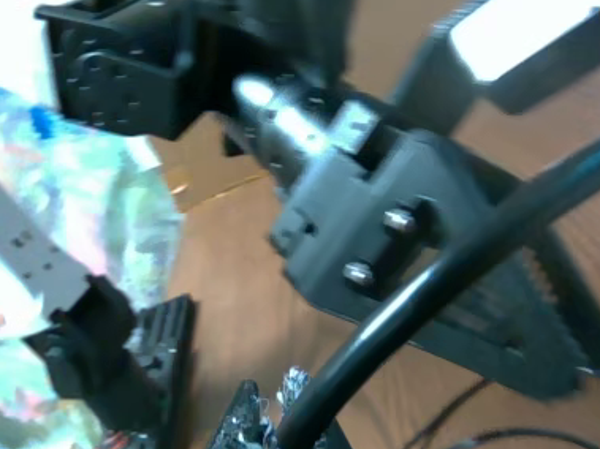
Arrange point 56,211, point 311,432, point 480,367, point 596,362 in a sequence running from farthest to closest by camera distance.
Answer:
point 56,211 → point 596,362 → point 480,367 → point 311,432

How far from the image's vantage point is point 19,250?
38.2 centimetres

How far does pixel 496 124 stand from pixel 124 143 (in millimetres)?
681

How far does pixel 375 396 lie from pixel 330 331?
10.5 centimetres

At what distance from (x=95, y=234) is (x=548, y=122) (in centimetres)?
86.8

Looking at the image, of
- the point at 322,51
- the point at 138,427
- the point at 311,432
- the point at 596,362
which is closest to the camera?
the point at 311,432

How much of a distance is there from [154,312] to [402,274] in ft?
1.86

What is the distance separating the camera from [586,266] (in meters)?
0.46

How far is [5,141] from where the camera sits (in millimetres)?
1003

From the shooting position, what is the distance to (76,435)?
127.5 cm

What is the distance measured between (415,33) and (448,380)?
0.65m

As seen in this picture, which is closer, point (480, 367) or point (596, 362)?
point (480, 367)

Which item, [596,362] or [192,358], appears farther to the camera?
[192,358]

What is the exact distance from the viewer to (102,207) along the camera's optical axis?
1.06 metres

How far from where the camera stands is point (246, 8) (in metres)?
0.21

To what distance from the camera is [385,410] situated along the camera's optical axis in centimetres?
41.1

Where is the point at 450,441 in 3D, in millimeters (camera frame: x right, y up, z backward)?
(107, -155, -368)

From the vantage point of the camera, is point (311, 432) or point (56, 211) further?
point (56, 211)

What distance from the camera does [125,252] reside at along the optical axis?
109.3 cm

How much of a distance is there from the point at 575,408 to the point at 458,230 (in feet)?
0.93

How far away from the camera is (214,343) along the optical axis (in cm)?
58.7

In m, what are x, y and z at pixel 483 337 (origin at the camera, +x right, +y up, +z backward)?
(0.050, -0.031, -0.143)

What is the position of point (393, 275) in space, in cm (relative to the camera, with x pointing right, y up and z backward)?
(2.8, -1.6, -15.9)
